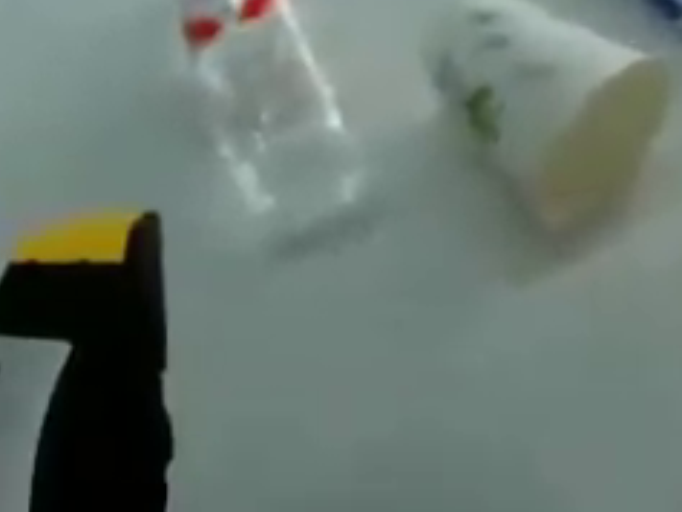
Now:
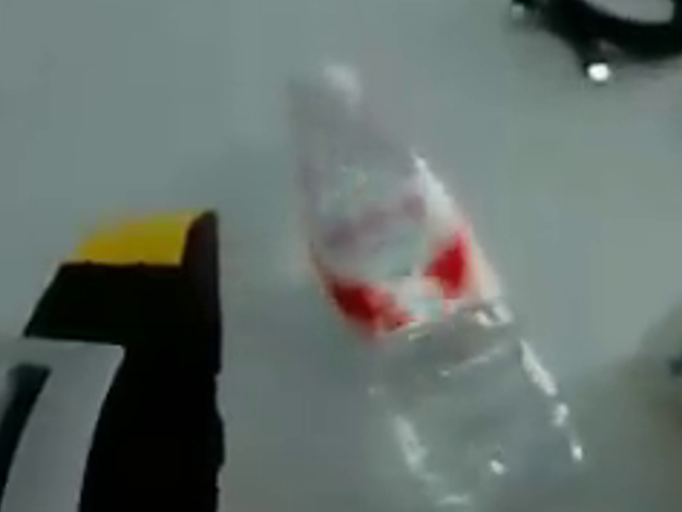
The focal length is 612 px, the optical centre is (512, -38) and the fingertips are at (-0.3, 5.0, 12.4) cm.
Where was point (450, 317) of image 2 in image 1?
[258, 38]
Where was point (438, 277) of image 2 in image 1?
[248, 7]
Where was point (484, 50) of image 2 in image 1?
out of view
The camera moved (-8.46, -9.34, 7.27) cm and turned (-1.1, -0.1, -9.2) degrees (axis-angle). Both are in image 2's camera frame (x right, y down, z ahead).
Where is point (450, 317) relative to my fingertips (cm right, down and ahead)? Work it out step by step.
Same point in image 1: (258, 38)
Lens distortion: too large to triangulate
Depth by eye ≈ 14.9 cm
Right of the camera ≈ -1.7 cm
Down from the camera ≈ 9.9 cm
From the fingertips = (right, down, depth) - fingertips = (-1.7, 9.9, 14.9) - (-0.3, 5.0, 12.4) = (-1.4, 4.9, 2.5) cm
Is that point where the fingertips would close? no
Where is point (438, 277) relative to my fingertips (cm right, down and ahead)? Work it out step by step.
Same point in image 1: (248, 7)
Lens distortion: too large to triangulate
Depth by eye ≈ 15.7 cm
Right of the camera ≈ -2.1 cm
Down from the camera ≈ 9.0 cm
From the fingertips = (right, down, depth) - fingertips = (-2.1, 9.0, 15.7) - (-0.3, 5.0, 12.4) = (-1.8, 4.0, 3.3) cm
Is that point where the fingertips would close? no
